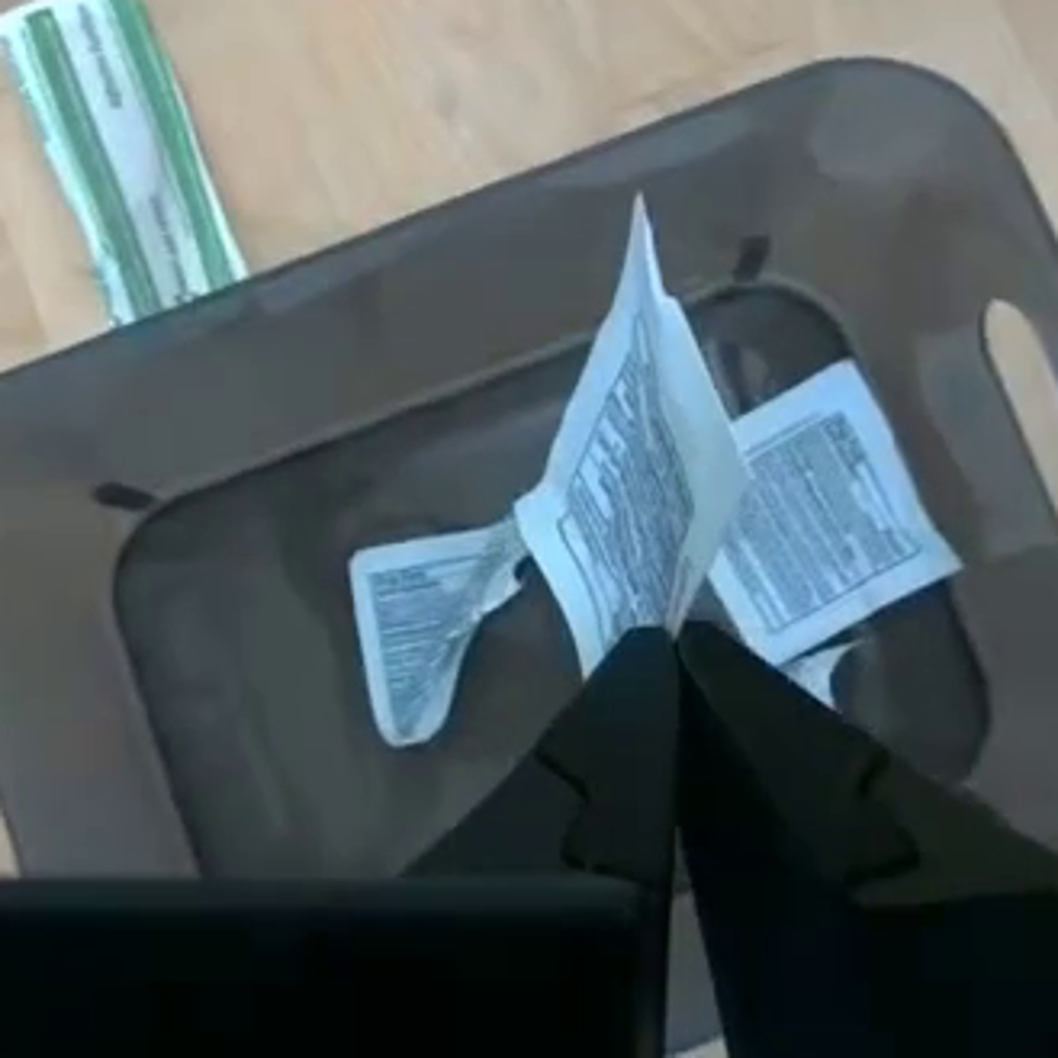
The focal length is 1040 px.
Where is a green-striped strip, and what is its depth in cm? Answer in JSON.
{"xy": [40, 27], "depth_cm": 25.0}
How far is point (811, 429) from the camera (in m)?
0.232
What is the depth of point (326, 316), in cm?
24.2
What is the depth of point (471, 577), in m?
0.232
